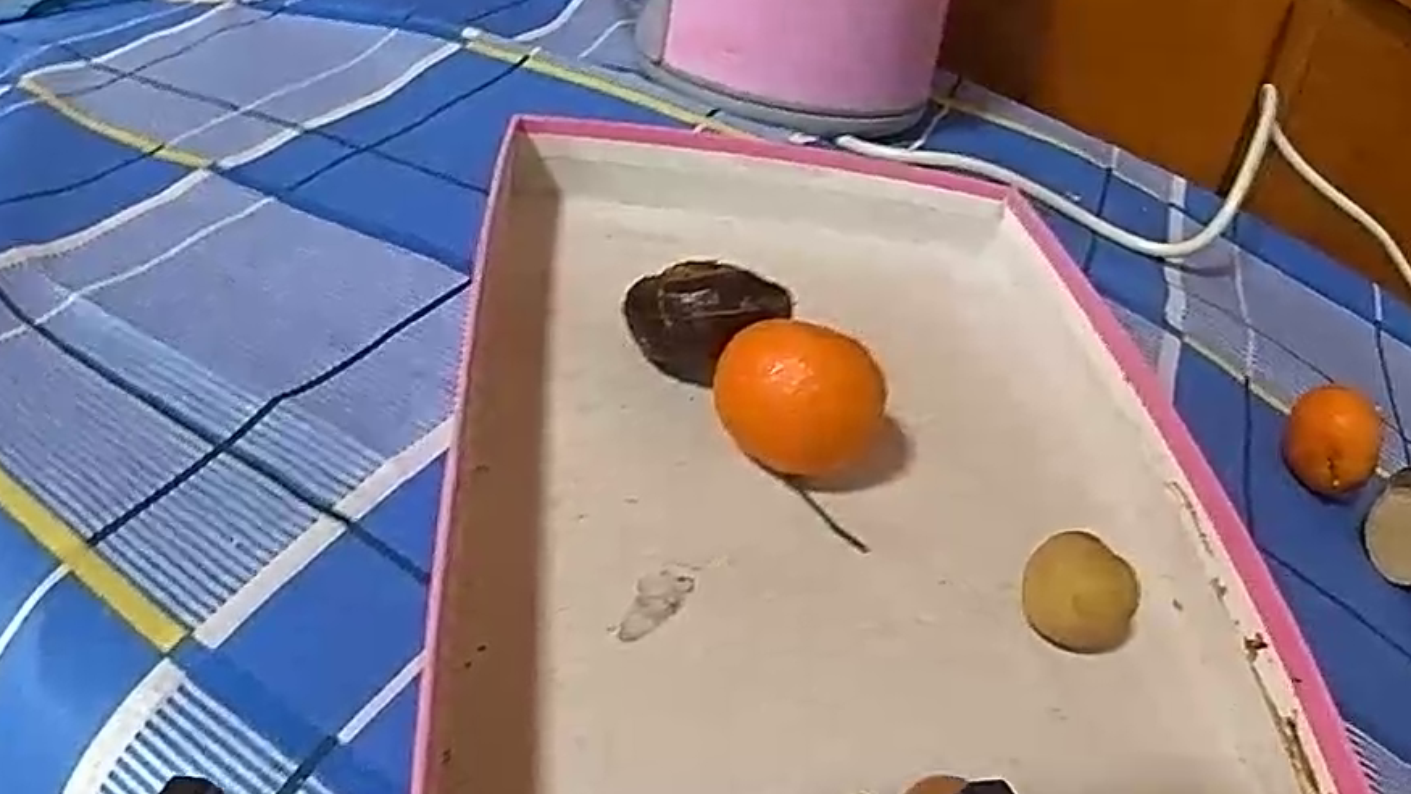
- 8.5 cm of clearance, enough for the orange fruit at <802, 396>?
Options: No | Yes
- Yes
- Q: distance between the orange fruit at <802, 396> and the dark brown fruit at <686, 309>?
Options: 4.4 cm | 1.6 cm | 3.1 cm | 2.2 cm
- 4.4 cm
